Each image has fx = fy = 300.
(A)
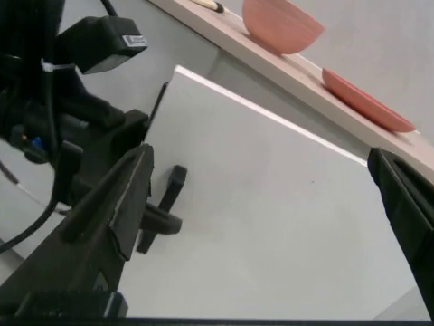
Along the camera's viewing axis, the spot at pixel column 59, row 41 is 21.1 centimeters out.
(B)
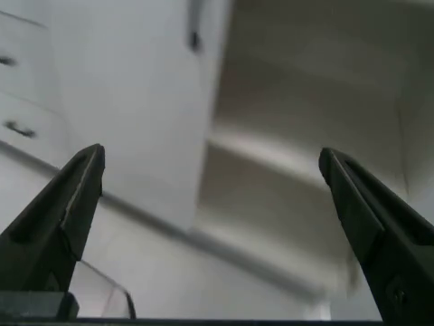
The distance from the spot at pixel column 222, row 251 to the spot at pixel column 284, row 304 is 20.9 centimeters.
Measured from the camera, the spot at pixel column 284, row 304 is 76.4 centimeters away.
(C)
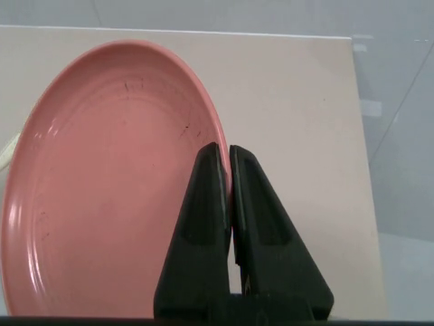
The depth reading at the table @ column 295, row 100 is 56.8 centimeters.
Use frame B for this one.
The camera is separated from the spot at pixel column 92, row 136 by 74.4 centimeters.
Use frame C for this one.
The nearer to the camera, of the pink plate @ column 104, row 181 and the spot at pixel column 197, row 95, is the spot at pixel column 197, row 95.
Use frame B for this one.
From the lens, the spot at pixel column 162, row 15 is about 48.3 centimeters away.
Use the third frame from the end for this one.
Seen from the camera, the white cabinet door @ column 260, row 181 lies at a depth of 27.0 centimeters.
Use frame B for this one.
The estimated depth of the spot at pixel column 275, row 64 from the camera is 86.3 centimeters.
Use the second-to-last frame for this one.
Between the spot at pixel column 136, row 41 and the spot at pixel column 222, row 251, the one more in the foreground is the spot at pixel column 136, row 41.
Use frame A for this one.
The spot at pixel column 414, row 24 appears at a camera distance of 75.9 centimeters.
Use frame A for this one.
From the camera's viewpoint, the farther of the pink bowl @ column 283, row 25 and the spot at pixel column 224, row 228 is the pink bowl @ column 283, row 25.
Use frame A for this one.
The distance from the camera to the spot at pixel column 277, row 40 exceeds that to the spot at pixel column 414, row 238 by 37.3 centimeters.
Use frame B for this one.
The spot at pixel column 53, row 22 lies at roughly 58.7 centimeters from the camera.
